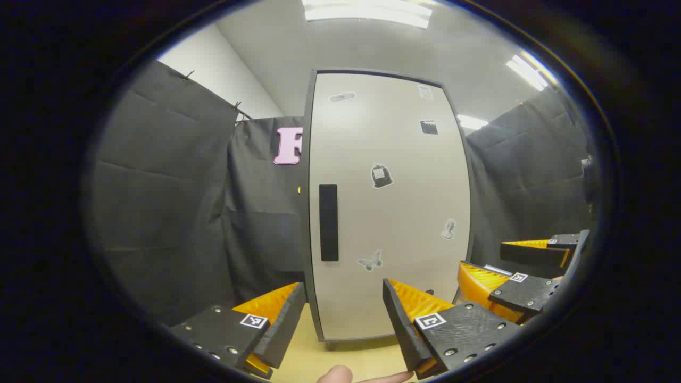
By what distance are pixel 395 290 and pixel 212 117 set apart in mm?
1490

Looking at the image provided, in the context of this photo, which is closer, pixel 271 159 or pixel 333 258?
pixel 333 258

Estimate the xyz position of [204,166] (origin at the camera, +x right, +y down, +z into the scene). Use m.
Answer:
(-0.916, -0.211, 0.870)

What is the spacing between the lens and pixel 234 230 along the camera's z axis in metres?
1.002

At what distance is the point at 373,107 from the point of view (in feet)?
1.207

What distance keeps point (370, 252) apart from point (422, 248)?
12.2 centimetres

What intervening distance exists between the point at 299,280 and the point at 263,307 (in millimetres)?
1096

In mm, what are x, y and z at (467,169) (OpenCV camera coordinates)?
(341, -75, 355)

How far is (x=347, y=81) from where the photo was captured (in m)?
0.379

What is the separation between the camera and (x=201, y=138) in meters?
0.825

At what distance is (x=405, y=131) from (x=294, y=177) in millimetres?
976

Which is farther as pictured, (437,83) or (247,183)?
(247,183)

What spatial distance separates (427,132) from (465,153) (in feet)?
0.431

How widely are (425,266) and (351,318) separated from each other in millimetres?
226

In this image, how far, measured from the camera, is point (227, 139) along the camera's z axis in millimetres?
1124

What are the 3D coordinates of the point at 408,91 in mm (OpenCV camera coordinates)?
(200, -340, 380)

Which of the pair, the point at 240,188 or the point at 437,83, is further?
the point at 240,188

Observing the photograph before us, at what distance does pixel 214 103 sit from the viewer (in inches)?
34.78

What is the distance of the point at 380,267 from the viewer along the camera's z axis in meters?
0.319

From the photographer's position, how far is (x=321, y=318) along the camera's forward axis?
304 millimetres

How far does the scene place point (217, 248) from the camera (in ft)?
2.824
